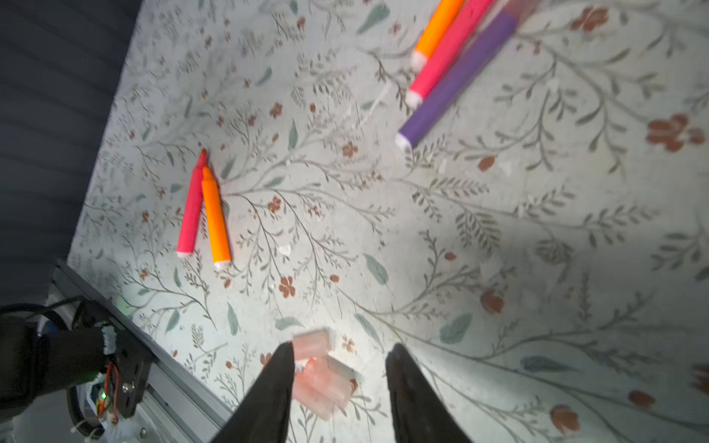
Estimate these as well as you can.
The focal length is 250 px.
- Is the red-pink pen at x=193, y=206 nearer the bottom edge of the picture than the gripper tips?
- No.
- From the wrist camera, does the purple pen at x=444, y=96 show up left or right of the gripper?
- Right, no doubt.
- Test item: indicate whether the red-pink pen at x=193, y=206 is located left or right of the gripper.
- Left.
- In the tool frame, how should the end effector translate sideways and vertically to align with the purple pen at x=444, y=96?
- Move the gripper 7.0 centimeters right and 8.0 centimeters up.
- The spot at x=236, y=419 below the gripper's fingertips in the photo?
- Yes.
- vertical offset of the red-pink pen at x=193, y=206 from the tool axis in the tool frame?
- Move 3.3 centimeters down.
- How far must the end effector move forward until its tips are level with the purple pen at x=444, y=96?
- I'd say 11.8 centimeters.
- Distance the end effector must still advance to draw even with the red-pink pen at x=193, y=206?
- Still 20.1 centimeters.
